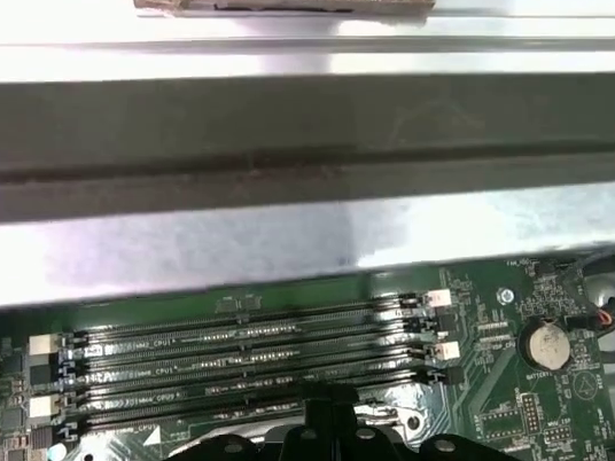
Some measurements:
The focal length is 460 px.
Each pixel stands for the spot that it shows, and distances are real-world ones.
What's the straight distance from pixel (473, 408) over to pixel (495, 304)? 4.7 cm
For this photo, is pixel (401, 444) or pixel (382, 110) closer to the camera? pixel (382, 110)
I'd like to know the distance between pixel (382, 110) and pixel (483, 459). 8.8 cm
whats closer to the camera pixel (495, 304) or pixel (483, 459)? pixel (483, 459)
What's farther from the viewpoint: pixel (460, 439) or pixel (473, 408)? pixel (473, 408)
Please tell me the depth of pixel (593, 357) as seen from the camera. 21.1 cm
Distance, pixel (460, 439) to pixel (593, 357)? 14.1 cm
